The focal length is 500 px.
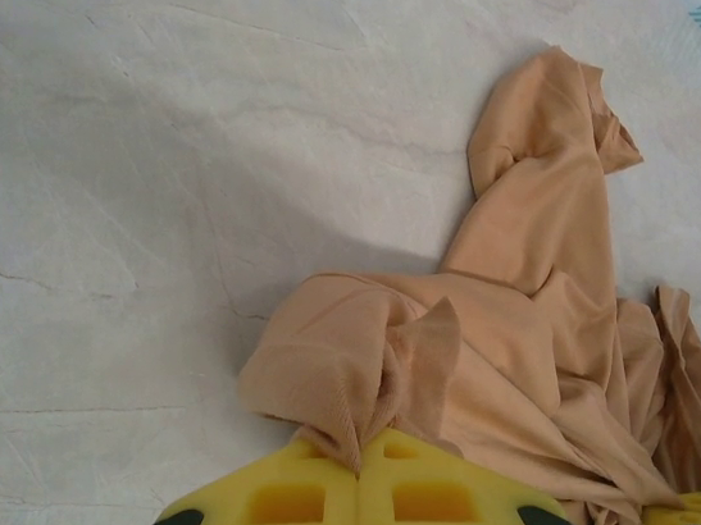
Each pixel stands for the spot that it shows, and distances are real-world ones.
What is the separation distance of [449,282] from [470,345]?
38 millimetres

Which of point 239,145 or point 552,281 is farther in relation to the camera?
point 552,281

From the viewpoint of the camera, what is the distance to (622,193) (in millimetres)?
434

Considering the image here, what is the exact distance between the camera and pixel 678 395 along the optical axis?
385 mm

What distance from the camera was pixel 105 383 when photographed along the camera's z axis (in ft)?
0.71

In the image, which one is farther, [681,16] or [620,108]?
[681,16]

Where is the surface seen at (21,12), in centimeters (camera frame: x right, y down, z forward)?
(-14.4, -11.0, 22.0)

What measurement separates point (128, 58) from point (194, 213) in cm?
8.0

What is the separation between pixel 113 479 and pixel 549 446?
0.749 ft

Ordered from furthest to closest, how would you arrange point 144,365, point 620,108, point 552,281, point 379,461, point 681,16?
point 681,16, point 620,108, point 552,281, point 144,365, point 379,461

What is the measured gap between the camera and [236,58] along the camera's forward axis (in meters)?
0.27

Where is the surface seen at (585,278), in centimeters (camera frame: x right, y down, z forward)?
(16.2, 1.1, 34.6)

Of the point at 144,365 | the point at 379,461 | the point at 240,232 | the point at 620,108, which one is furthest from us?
the point at 620,108

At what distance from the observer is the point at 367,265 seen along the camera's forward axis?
29.1cm

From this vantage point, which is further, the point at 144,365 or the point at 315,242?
the point at 315,242

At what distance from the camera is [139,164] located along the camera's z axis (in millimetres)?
236

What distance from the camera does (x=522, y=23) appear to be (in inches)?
15.64

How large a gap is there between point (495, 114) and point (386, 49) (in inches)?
3.46

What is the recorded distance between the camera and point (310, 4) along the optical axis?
0.30 m

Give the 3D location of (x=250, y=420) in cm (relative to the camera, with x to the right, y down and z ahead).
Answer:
(-4.9, 7.7, 24.5)

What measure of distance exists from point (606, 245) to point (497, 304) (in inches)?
4.33

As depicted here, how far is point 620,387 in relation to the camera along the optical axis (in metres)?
0.34

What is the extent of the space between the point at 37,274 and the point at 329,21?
0.21 meters
